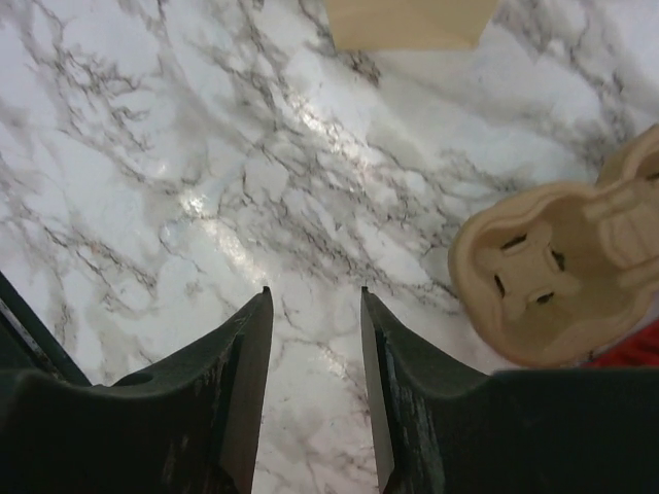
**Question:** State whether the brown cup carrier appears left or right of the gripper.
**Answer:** right

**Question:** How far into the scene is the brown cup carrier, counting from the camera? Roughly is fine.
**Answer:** 28 cm

